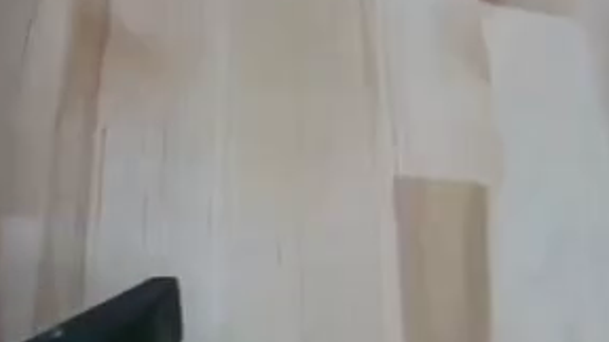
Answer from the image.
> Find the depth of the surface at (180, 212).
about 18.5 cm
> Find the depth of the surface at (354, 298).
about 18.7 cm
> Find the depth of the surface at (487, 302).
about 19.8 cm
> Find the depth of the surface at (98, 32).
about 20.0 cm
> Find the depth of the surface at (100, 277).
about 17.2 cm
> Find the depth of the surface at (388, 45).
about 22.8 cm
